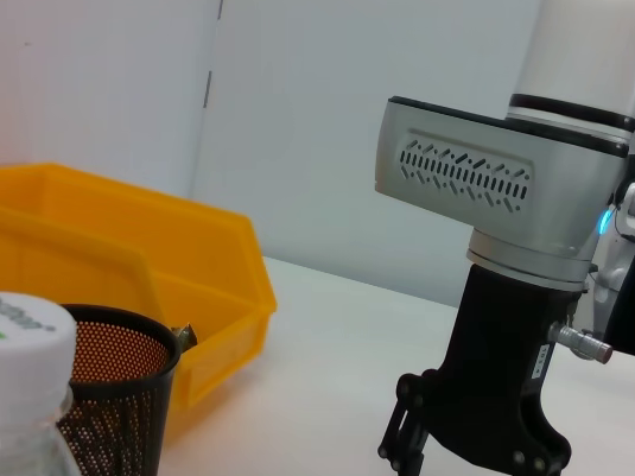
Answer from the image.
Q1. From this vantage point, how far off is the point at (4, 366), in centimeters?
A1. 13.9 cm

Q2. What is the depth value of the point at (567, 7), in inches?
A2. 11.5 in

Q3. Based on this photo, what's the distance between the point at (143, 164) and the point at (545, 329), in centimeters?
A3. 53.8 cm

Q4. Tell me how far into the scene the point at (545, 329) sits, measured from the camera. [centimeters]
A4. 31.7 cm

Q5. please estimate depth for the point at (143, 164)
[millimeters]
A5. 760 mm

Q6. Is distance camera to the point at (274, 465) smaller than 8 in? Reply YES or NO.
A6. NO

